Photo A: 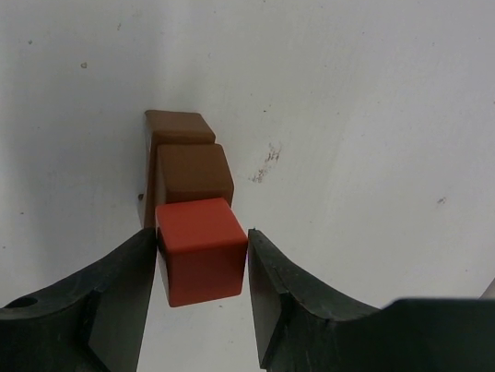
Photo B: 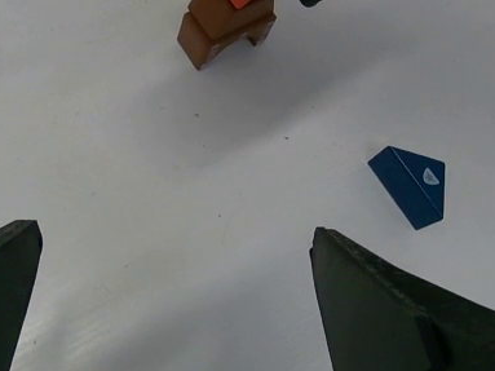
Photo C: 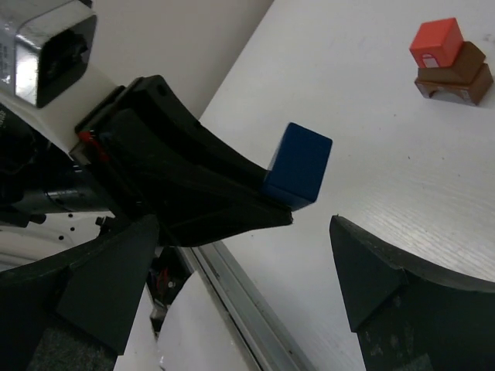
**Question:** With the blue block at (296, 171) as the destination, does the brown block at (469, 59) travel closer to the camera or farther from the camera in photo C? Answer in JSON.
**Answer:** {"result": "closer"}

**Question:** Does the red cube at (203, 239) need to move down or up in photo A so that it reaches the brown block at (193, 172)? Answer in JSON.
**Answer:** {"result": "up"}

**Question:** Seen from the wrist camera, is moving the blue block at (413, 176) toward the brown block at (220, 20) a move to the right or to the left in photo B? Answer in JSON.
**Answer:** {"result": "left"}

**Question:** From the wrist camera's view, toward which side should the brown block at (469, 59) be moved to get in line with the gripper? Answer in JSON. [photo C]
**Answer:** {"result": "left"}

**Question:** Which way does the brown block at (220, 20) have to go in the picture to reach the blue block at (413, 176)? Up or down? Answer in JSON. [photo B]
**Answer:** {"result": "down"}

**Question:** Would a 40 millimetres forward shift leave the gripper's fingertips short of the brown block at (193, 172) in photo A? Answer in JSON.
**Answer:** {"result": false}

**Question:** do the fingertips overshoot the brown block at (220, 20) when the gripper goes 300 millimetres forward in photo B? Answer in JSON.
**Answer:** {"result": true}

